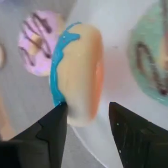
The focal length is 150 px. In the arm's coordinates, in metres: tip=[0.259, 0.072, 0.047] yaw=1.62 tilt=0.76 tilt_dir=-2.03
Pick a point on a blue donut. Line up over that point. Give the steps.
Blue donut: pixel (77, 70)
Spot straight below the gripper: (91, 109)
Gap right in the image ≈ -0.001 m
Gap up in the image ≈ 0.028 m
Image right, in the arm's axes = (cos(yaw), sin(yaw)) = (cos(1.62), sin(1.62)) = (-0.049, 0.999)
Image up, in the arm's axes = (-sin(yaw), cos(yaw)) = (-0.999, -0.049)
Move = gap right × image right + gap up × image up = -0.001 × (-0.049, 0.999) + 0.028 × (-0.999, -0.049) = (-0.028, -0.002) m
Goal = tip + move = (0.259, 0.072) + (-0.028, -0.002) = (0.231, 0.070) m
Distance to move = √((-0.028)² + (-0.002)²) = 0.028 m
Lined up to begin with (within 0.02 m)? 0.028 ≥ 0.02, so no
